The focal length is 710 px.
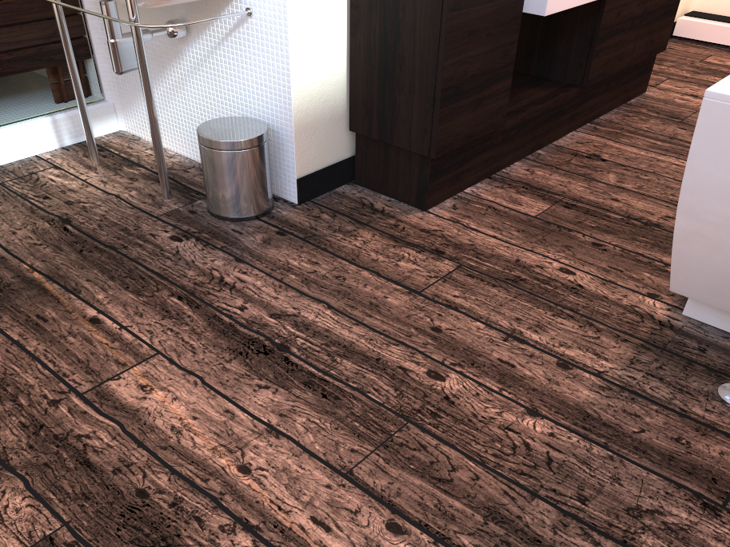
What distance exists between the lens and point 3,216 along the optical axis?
2.30m

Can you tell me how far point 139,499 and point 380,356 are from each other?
64 cm

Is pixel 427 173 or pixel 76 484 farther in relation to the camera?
pixel 427 173

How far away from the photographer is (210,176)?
2230mm

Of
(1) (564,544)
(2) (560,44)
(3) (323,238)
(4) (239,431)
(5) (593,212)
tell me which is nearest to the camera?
(1) (564,544)

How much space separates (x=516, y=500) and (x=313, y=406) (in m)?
0.48

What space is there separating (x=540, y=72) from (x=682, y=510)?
2.11m

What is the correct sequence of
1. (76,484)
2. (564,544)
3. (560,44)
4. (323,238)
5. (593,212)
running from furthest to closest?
(560,44)
(593,212)
(323,238)
(76,484)
(564,544)

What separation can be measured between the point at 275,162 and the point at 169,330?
2.63 ft

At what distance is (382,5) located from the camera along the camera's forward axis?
2124 millimetres

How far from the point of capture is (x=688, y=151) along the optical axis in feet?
9.46

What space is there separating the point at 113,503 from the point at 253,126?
1.27 metres

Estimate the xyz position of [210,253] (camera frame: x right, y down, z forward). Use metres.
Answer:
(-0.46, -0.06, 2.13)

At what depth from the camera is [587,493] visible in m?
1.39

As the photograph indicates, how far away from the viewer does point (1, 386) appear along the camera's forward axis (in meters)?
1.62

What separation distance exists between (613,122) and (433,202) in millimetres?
1231

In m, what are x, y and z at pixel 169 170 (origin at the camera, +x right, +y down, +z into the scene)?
(-0.72, -0.38, 2.63)

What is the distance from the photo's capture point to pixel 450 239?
223cm

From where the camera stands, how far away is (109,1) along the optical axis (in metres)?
2.14

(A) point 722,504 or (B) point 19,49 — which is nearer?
(A) point 722,504

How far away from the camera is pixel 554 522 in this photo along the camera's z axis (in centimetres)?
133

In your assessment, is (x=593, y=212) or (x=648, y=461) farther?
(x=593, y=212)

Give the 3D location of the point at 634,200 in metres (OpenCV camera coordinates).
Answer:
(0.95, -0.26, 2.48)
